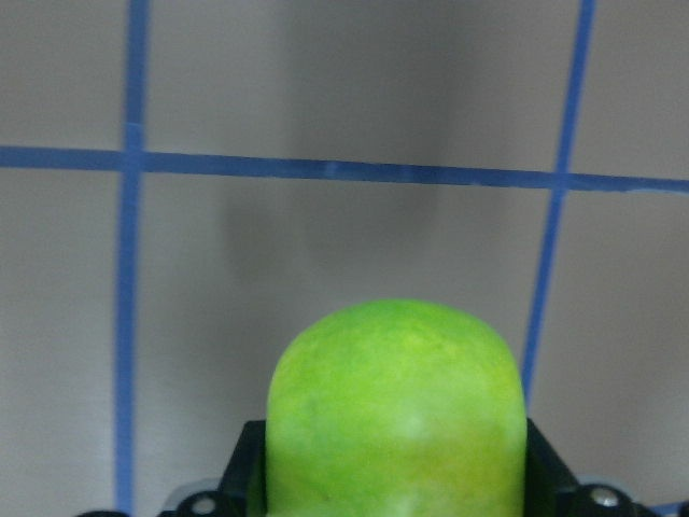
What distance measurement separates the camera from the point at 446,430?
12.0 cm

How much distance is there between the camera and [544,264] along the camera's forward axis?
31.2 centimetres

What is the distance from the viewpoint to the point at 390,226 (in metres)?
0.285

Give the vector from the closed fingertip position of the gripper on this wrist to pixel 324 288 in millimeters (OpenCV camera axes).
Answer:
(-25, -42, 123)

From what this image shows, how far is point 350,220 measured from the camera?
0.279 meters

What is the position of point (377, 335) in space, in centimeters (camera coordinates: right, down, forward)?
(0.8, 2.1, 13.7)

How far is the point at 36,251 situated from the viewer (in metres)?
0.246

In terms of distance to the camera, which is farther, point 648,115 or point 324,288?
point 648,115

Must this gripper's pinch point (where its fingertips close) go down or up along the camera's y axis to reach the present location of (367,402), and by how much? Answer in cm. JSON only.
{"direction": "up", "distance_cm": 2.2}

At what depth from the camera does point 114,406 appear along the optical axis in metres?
0.269

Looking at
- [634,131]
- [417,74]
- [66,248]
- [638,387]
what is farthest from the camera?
[638,387]

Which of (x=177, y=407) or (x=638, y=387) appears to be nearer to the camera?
(x=177, y=407)

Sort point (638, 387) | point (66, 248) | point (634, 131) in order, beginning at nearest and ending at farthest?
1. point (66, 248)
2. point (634, 131)
3. point (638, 387)

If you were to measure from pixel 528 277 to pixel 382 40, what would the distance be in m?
0.165

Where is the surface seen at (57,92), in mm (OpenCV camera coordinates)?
(-136, -79, 234)

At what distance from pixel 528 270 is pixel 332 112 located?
0.506ft

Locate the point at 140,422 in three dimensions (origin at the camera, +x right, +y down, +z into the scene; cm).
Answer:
(-11.4, 8.9, 27.4)

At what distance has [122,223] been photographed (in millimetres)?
252

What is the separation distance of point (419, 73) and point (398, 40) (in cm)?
2.0

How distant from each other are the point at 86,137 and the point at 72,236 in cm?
4.9

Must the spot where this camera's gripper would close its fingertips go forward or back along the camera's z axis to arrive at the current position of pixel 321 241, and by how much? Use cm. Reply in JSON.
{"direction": "forward", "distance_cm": 11.7}

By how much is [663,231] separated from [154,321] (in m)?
0.321

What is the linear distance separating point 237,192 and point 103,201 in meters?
0.065

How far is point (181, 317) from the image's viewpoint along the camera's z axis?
0.268m

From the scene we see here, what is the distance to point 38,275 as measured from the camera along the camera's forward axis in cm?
24.8

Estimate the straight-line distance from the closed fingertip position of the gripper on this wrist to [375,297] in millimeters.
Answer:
136

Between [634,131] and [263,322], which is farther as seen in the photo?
[634,131]
